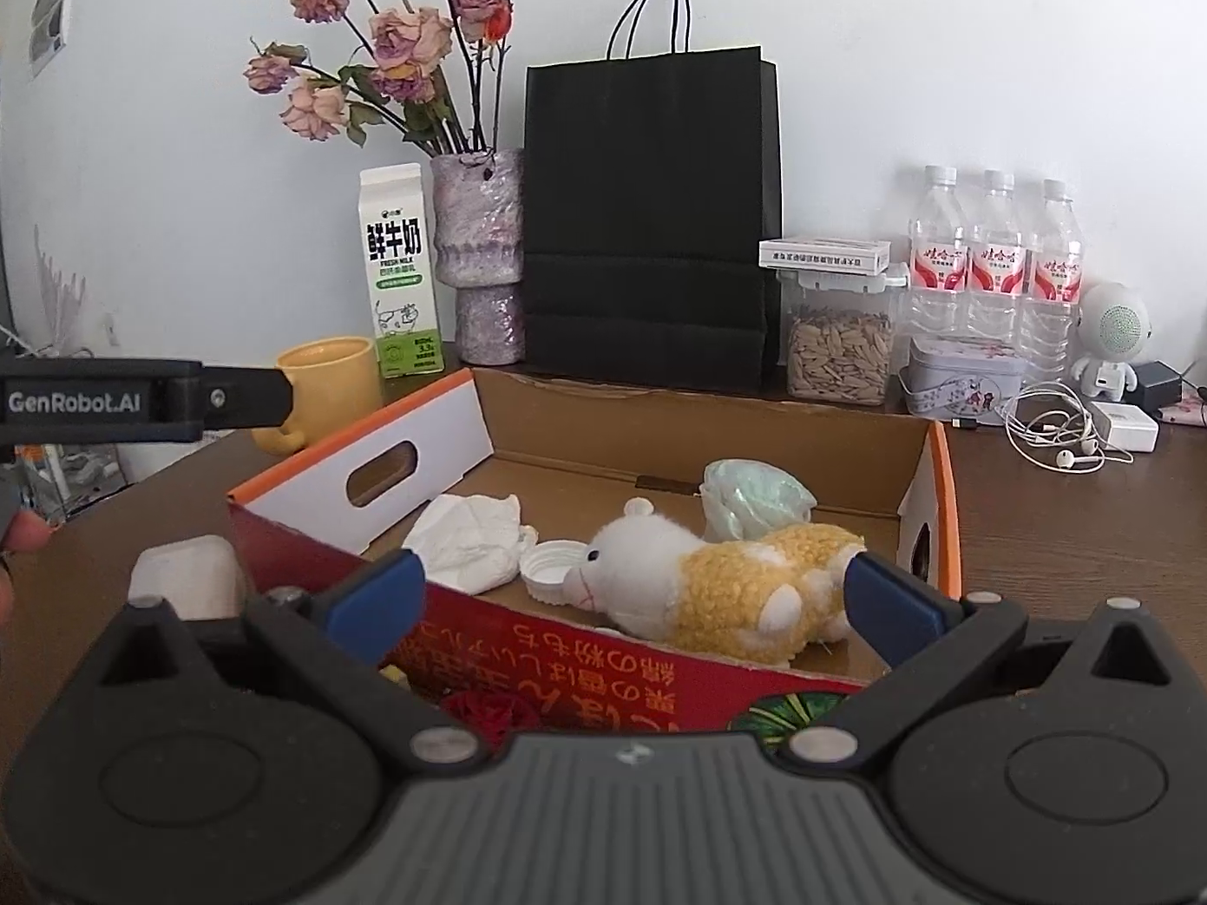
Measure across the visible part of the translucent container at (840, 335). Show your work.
Actual span ≈ 10.0 cm
Edge pixels: (786, 340), (895, 333)
Apparent span = √((895 − 786)² + (340 − 333)²) = 109 px
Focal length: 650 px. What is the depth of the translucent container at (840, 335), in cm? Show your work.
Depth = focal length × actual span / apparent span = 650 × 10.0 / 109 = 59.6 cm
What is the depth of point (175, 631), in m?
0.066
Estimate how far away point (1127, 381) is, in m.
0.527
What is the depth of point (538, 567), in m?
0.323
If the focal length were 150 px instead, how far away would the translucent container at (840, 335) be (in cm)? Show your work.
Depth = focal length × actual span / apparent span = 150 × 10.0 / 109 = 13.8 cm
